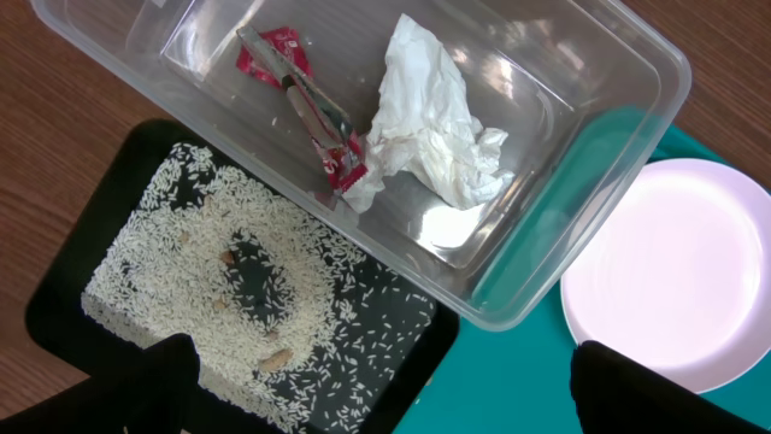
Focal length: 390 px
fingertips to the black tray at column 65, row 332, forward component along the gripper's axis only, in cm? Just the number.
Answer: 15.6
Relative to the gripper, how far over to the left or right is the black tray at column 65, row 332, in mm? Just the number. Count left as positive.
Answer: 246
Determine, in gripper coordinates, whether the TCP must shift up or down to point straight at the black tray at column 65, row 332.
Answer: down
